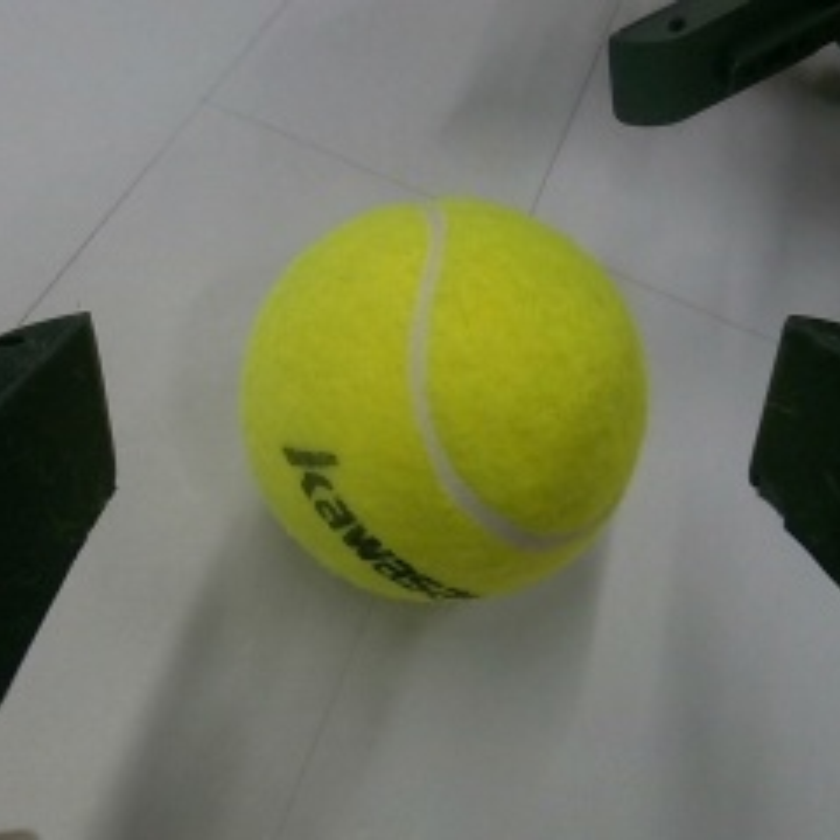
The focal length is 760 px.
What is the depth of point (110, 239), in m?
0.18
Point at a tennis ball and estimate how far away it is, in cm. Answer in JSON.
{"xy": [442, 379], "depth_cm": 9.9}
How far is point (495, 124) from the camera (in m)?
0.22
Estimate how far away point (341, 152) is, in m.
0.20
